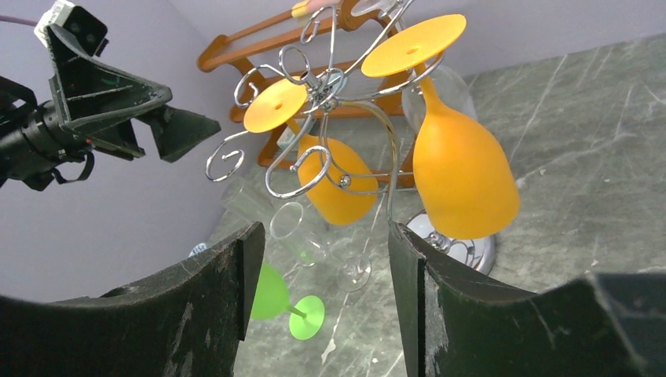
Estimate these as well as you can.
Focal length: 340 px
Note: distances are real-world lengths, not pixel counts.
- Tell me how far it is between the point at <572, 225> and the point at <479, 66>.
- 38.4 centimetres.
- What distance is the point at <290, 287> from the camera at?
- 64.0 centimetres.
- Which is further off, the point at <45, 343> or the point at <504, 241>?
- The point at <504, 241>.
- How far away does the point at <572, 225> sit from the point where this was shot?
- 42.7 centimetres.
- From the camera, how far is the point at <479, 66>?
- 67.9 centimetres.
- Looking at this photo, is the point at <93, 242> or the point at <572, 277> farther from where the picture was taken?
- The point at <93, 242>.
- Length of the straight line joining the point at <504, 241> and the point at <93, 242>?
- 80.5 centimetres.
